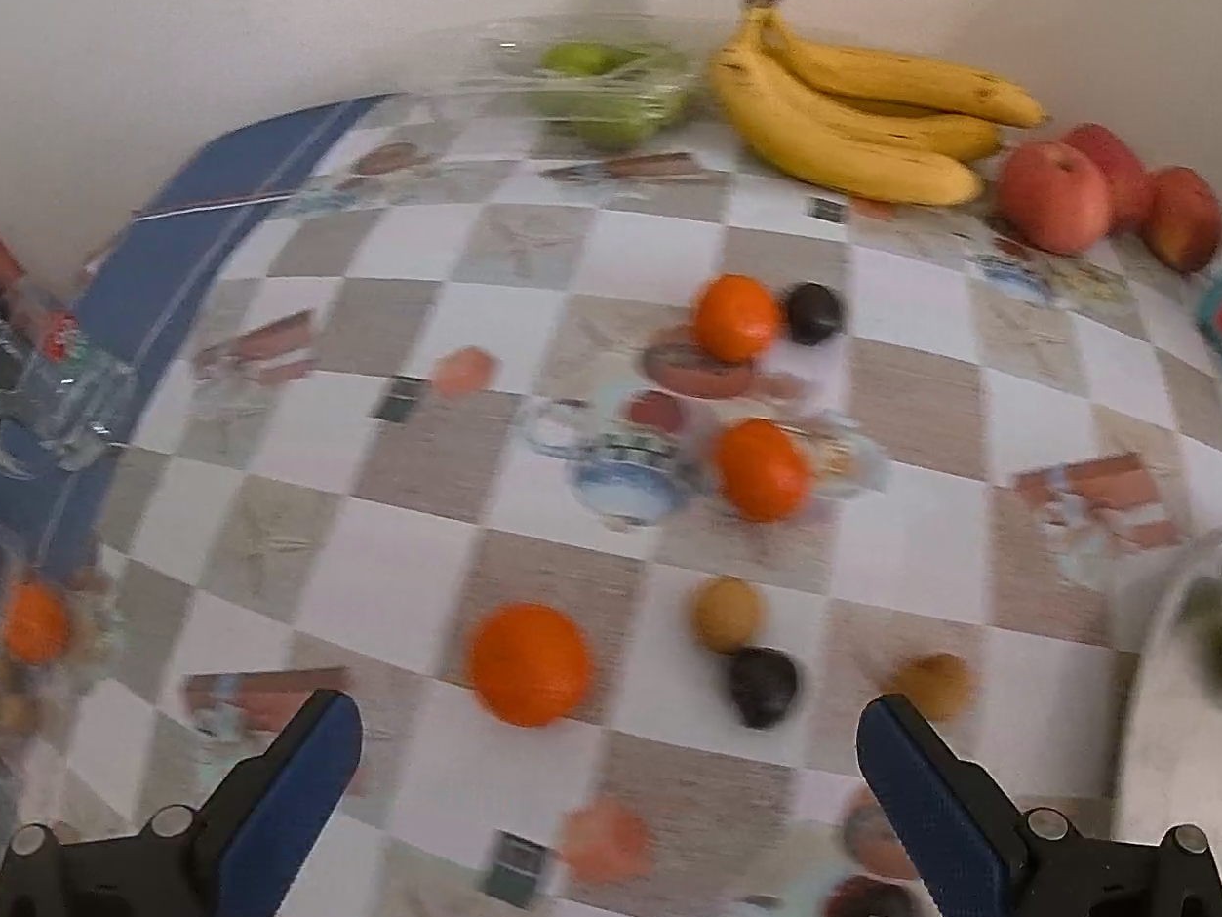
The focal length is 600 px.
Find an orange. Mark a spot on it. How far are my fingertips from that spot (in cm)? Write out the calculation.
Where the fingertips would meet: at (603, 674), depth ~ 13.1 cm
Orange: at (532, 665), depth ~ 17.4 cm
Ahead = object depth - fingertip depth = 17.4 - 13.1 = 4.3 cm
Right of the fingertips ~ -2.1 cm
Down from the fingertips ~ 0.9 cm
Total distance = sqrt(ahead**2 + right**2 + down**2) = sqrt(4.3**2 + (-2.1)**2 + 0.9**2) = 4.9 cm
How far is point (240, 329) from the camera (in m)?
0.300
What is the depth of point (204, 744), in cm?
20.3
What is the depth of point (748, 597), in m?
0.188
